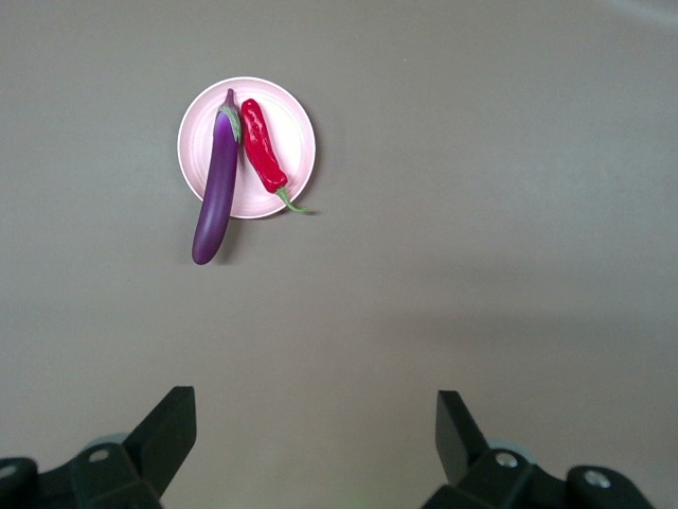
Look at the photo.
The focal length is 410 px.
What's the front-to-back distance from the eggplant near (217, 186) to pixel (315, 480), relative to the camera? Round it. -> 10 cm
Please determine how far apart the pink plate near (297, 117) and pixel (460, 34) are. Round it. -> 26 cm
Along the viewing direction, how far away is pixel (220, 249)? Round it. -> 63 cm
